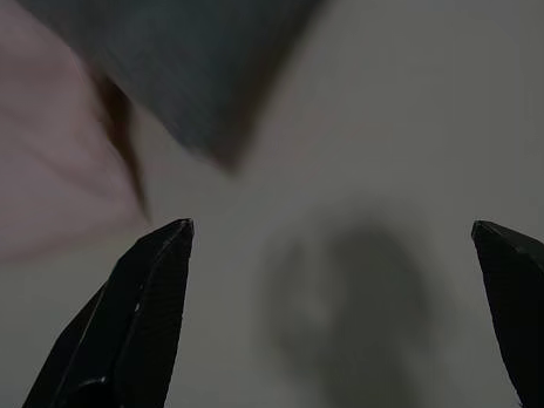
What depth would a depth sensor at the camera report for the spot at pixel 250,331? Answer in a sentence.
From the viewpoint of this photo, the spot at pixel 250,331 is 11.5 inches away.
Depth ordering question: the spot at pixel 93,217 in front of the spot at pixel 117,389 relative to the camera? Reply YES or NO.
NO
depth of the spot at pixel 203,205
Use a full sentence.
The camera's distance to the spot at pixel 203,205 comes out to 12.6 inches.
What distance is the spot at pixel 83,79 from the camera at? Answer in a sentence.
The spot at pixel 83,79 has a depth from the camera of 11.9 inches.
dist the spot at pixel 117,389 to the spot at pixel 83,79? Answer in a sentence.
The spot at pixel 117,389 and the spot at pixel 83,79 sit about 10.7 inches from each other.
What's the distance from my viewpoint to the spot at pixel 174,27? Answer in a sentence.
Seen from the camera, the spot at pixel 174,27 lies at a depth of 9.7 inches.
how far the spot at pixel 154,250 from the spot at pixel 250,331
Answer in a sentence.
The distance separating the spot at pixel 154,250 and the spot at pixel 250,331 is roughly 8.3 inches.
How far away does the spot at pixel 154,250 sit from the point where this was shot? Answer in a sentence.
The z-distance from the camera to the spot at pixel 154,250 is 3.6 inches.
